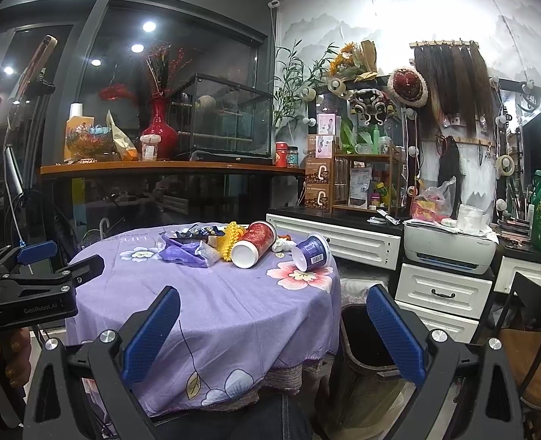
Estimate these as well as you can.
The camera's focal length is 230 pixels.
**Question:** Checking: how far is pixel 385,336 from my camera right now? No need to be exact. Spell it out.
**Answer:** Nine centimetres.

**Question:** Assess if pixel 359,275 is at a larger distance from the camera than pixel 272,70. Answer yes or no.
**Answer:** No.

**Question:** Depth ordering question: pixel 230,170 in front of pixel 221,409 relative to the camera? Answer yes or no.
**Answer:** No.

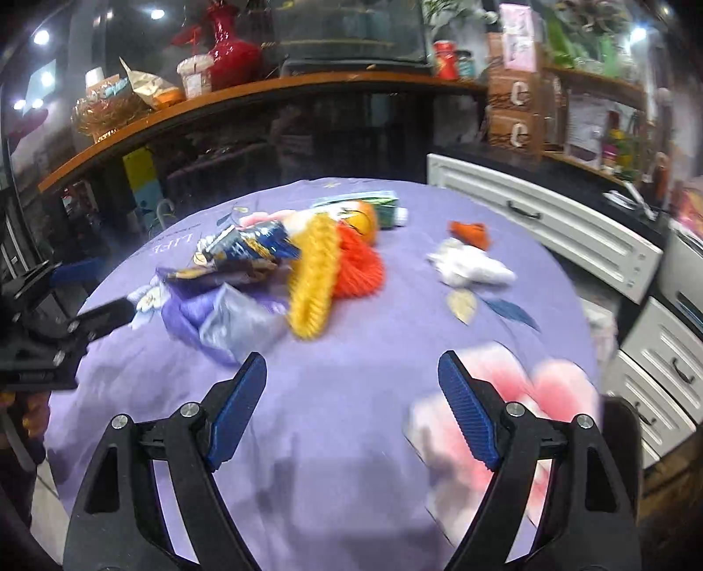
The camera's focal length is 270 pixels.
**Question:** Checking: how far is pixel 514,305 from my camera right now? No need to be exact. Spell it out.
**Answer:** Twenty-four centimetres.

**Question:** Assess if pixel 514,95 is at a larger distance from the camera than pixel 549,315. Answer yes or no.
**Answer:** Yes.

**Question:** Depth ordering question: pixel 416,491 in front of pixel 493,96 relative to the camera? Answer yes or no.
**Answer:** Yes.

